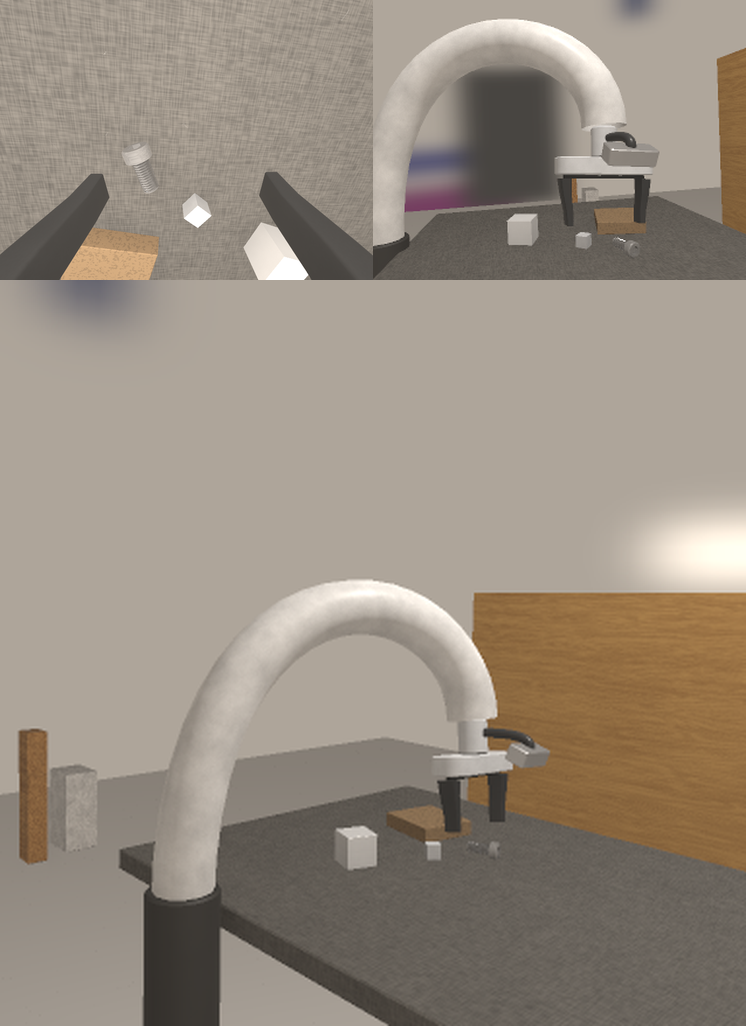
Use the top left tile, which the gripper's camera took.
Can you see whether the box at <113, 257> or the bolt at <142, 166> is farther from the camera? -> box
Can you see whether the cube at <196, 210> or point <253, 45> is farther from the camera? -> cube at <196, 210>
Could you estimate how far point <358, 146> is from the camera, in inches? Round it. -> 7
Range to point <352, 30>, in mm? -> 145
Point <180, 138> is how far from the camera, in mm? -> 161
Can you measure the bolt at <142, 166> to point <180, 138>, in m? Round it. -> 0.04
